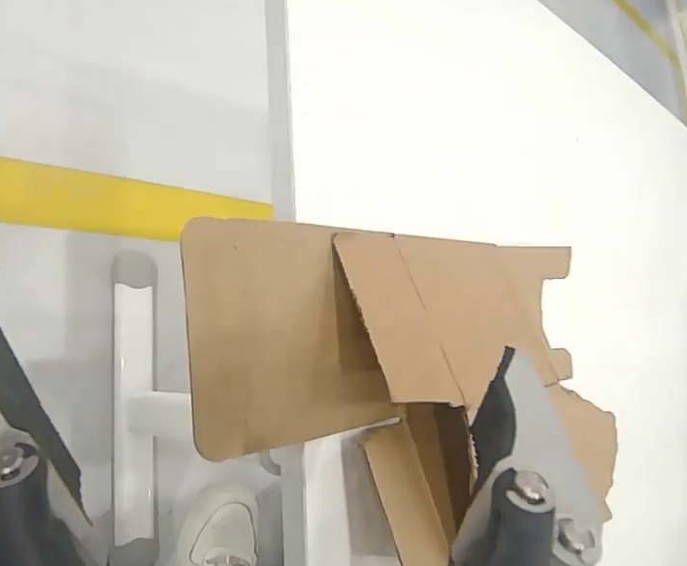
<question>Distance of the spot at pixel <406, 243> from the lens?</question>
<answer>0.198 m</answer>
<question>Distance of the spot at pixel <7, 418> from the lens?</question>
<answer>0.079 m</answer>
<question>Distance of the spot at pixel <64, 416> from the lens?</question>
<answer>0.608 m</answer>
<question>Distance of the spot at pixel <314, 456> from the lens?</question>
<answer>0.158 m</answer>
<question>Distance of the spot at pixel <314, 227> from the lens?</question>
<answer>0.171 m</answer>
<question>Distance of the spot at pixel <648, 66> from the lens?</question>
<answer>2.738 m</answer>
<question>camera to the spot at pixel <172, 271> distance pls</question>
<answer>0.767 m</answer>
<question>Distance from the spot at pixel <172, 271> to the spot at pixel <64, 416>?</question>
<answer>0.288 m</answer>
